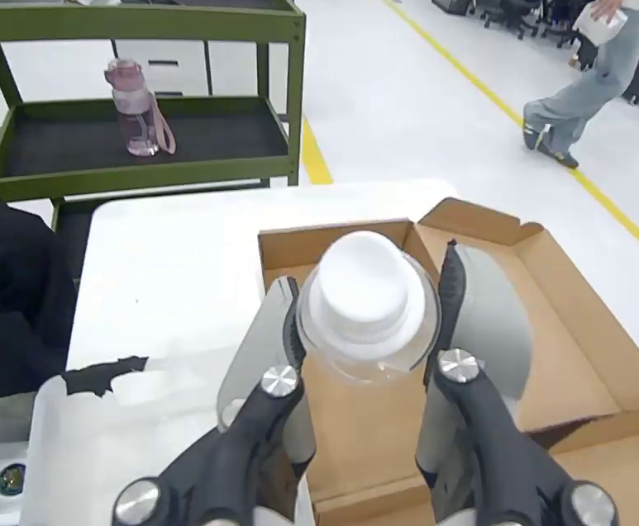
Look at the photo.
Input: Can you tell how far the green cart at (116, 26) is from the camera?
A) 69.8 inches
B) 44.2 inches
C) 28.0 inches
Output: C
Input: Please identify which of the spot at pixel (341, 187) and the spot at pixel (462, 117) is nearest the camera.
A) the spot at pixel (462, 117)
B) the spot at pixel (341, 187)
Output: B
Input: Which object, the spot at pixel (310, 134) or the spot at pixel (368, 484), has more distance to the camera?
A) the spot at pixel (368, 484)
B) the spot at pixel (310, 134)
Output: B
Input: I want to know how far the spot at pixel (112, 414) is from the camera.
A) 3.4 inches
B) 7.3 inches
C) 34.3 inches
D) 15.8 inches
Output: D
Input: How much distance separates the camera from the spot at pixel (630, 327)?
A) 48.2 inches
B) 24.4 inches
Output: A
